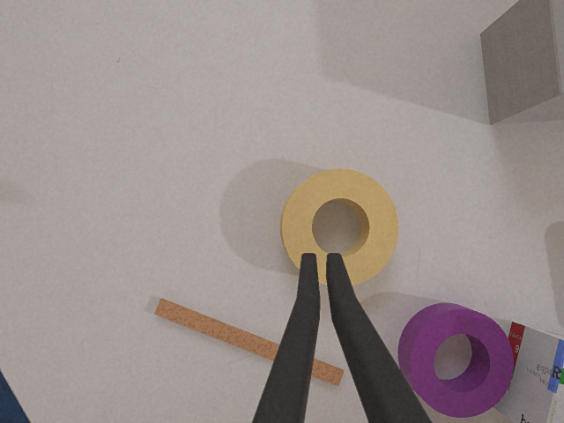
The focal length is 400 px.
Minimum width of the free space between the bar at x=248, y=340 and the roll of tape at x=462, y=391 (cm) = 3.4
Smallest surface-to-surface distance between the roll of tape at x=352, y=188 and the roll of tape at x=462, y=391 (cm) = 3.9
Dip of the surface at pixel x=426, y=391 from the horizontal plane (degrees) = 0
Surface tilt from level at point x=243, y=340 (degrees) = 0
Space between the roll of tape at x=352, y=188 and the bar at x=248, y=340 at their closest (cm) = 4.3
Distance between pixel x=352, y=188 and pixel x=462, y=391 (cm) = 12.8
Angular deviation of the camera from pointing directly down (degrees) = 4
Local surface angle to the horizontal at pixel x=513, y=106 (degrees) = 90
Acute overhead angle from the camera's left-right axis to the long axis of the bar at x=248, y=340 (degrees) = 22
